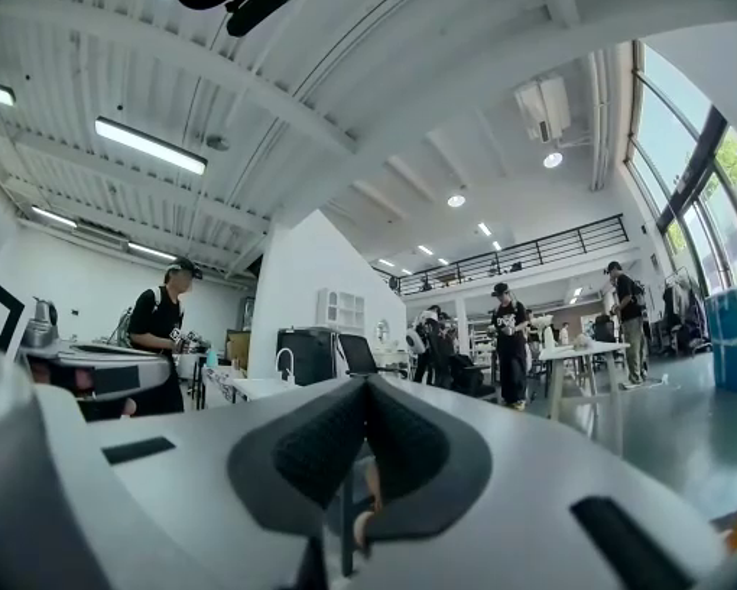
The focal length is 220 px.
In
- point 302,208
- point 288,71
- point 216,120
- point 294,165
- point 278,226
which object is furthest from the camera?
point 278,226

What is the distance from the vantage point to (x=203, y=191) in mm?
2048

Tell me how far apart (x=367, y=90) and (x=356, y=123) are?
1.102ft

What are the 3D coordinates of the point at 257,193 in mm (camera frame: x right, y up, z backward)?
(-1456, 1307, -2469)

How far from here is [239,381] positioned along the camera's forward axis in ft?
6.058

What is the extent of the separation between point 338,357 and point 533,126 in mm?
6035

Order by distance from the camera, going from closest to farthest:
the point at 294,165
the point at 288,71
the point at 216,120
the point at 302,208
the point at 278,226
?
the point at 288,71 < the point at 216,120 < the point at 294,165 < the point at 302,208 < the point at 278,226

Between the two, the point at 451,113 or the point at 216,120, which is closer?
the point at 451,113

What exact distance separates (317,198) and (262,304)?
1468mm

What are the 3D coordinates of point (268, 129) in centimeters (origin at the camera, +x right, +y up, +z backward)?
(-93.8, 150.8, -156.3)

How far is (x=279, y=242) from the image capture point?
281.9 cm

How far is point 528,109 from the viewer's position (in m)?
2.933

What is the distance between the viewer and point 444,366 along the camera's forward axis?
83.66 inches

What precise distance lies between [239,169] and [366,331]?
157.95 inches

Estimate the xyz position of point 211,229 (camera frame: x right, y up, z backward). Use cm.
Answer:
(-281.4, 111.6, -327.6)

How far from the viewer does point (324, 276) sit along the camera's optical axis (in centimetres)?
433.5

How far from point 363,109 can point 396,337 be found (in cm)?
527.2

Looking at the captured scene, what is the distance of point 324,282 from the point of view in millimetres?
4322

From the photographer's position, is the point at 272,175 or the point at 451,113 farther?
the point at 272,175

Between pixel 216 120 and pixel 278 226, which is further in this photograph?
pixel 278 226

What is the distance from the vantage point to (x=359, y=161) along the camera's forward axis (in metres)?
1.712

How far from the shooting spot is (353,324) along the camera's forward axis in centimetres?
460.0

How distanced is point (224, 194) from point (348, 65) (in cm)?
230.0
